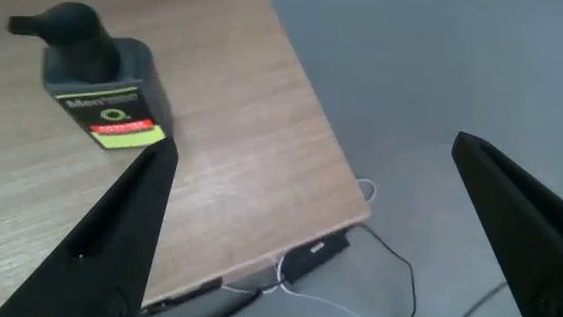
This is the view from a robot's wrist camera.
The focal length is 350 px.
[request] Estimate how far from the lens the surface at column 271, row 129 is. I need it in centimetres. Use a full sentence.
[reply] From the viewpoint of this photo, the surface at column 271, row 129 is 32.8 cm away.
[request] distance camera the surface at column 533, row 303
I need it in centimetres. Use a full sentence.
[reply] The picture puts the surface at column 533, row 303 at a depth of 8.1 cm.
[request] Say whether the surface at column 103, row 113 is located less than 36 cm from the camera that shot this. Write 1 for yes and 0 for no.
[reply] 1
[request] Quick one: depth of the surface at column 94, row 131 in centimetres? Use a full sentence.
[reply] Judging by eye, the surface at column 94, row 131 is 26.7 cm from the camera.
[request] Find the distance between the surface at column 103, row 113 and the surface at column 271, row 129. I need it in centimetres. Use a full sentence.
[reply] The distance from the surface at column 103, row 113 to the surface at column 271, row 129 is 14.2 cm.
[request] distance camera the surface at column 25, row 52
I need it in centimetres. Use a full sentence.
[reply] The estimated depth of the surface at column 25, row 52 from the camera is 32.1 cm.
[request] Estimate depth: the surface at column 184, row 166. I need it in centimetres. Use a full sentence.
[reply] The camera is separated from the surface at column 184, row 166 by 30.5 cm.
